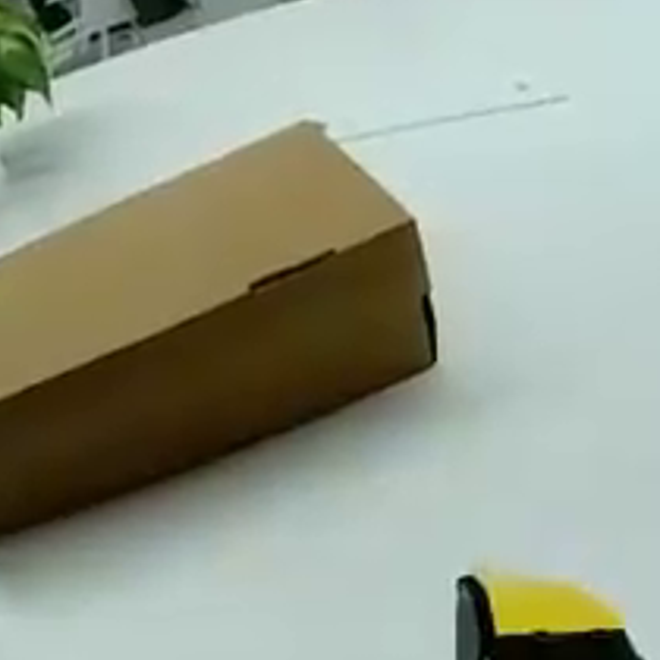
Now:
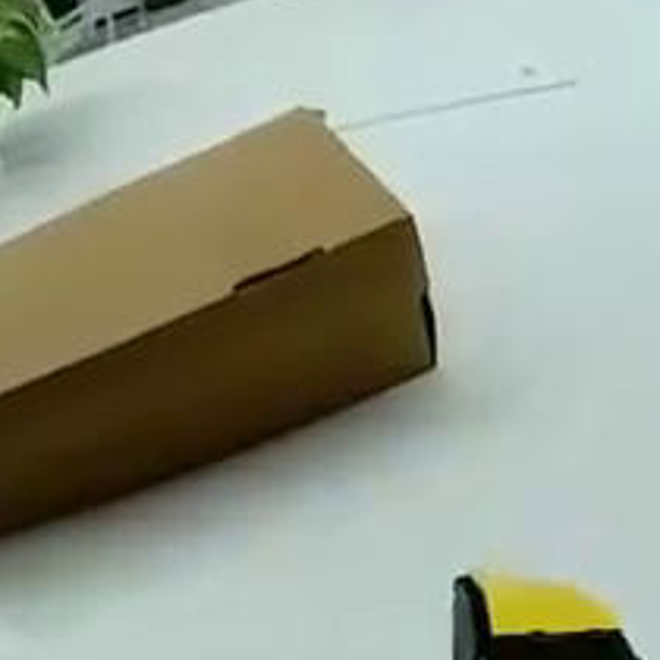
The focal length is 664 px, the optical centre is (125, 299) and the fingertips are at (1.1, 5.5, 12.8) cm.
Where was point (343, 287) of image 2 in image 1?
[348, 288]
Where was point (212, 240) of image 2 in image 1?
[225, 244]
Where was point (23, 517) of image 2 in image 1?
[33, 514]
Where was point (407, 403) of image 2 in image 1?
[403, 401]
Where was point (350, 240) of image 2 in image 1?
[359, 242]
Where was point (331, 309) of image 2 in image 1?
[337, 310]
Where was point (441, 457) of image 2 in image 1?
[429, 457]
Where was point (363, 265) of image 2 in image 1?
[367, 268]
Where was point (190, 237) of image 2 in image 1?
[203, 241]
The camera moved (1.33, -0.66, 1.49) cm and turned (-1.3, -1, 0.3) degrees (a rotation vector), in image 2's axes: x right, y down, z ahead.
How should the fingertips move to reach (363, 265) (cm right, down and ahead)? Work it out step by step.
Match in image 1: (367, 268)
Lens distortion: too large to triangulate
Depth ≈ 26.0 cm
Right of the camera ≈ 9.7 cm
Down from the camera ≈ -1.4 cm
Offset = (right, down, depth) - fingertips = (9.7, -1.4, 26.0) - (1.1, 5.5, 12.8) = (8.6, -6.9, 13.2) cm
Between the fingers? no
